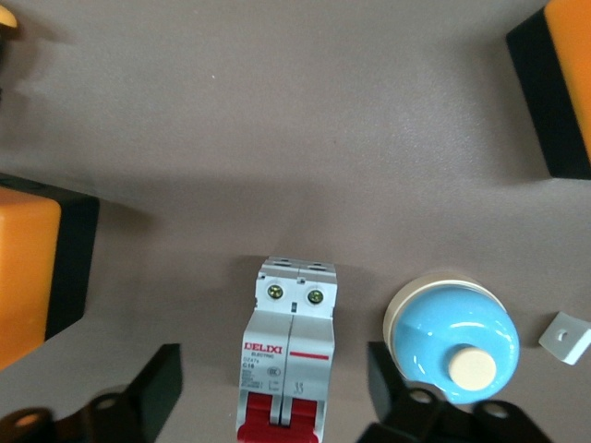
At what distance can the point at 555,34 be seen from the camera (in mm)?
137

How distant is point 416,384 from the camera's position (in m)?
0.12

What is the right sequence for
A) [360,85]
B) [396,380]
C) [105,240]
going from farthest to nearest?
[105,240] → [360,85] → [396,380]

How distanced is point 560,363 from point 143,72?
275 mm

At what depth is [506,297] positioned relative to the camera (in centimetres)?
19.1

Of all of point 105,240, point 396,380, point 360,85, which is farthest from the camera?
point 105,240

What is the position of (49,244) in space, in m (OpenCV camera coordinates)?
(-0.117, 0.010, 0.167)

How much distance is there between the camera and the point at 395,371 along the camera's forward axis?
12.5cm

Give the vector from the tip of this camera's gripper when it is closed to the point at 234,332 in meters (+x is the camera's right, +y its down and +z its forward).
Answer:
(-0.026, 0.004, 0.042)

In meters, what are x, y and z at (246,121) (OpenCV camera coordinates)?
(-0.027, -0.053, 0.188)

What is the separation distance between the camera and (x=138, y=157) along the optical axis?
195mm

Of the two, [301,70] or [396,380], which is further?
[301,70]

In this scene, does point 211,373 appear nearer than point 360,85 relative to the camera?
No

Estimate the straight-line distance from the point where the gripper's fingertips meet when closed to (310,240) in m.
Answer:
0.06

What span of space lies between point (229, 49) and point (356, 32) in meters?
0.07

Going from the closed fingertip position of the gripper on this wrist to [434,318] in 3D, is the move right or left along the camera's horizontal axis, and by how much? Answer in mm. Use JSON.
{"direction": "right", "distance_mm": 75}

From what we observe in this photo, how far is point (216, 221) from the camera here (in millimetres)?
197

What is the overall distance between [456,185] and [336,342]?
108mm

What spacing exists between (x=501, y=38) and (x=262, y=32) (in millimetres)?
117

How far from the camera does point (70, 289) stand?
192 millimetres

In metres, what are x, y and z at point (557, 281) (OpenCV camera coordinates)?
(0.138, 0.031, 0.188)

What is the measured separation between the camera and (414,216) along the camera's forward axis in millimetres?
189

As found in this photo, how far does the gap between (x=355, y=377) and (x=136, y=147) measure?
7.03 inches

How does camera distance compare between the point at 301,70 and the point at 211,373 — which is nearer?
the point at 301,70

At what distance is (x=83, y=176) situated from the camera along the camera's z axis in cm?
19.9

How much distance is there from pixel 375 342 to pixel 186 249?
0.373ft

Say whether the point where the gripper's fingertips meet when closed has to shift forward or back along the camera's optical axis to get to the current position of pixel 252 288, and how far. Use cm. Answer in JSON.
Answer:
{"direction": "forward", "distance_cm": 3.7}
